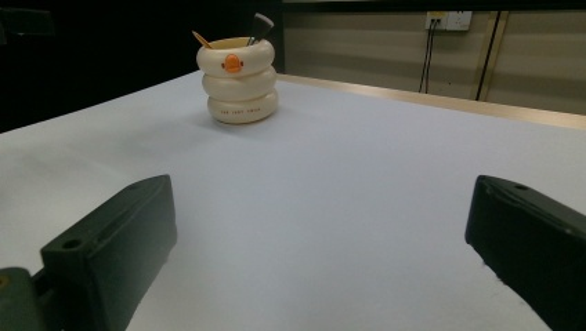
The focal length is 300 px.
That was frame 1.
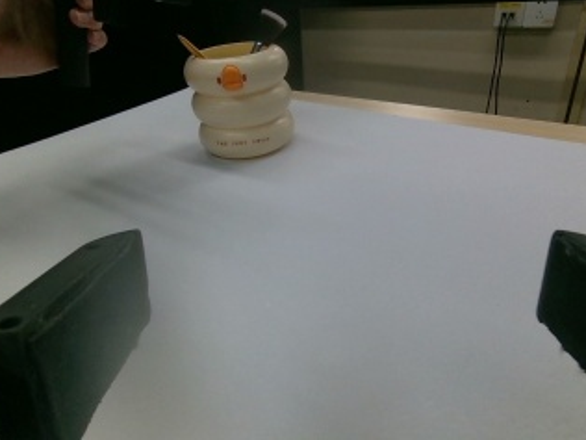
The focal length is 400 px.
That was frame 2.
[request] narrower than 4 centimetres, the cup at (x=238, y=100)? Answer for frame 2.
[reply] no
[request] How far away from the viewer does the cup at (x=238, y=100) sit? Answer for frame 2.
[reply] approx. 37.5 centimetres
